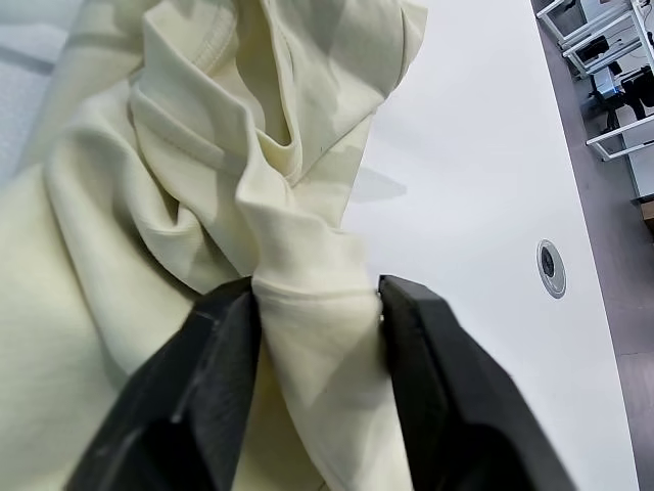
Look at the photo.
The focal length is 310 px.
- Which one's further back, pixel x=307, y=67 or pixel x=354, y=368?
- Pixel x=307, y=67.
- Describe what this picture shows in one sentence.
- A black two-fingered gripper holds a fold of pale yellow fabric over a white table, with a grey floor and white metal frames in the background.
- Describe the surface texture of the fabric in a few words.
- Smooth with soft folds
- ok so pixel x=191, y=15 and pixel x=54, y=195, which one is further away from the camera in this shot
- Pixel x=191, y=15.
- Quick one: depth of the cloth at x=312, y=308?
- 8.1cm.
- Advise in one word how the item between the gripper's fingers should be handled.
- Gently
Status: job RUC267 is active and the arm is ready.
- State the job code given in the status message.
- RUC267
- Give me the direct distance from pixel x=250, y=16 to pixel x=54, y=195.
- 9.9cm.
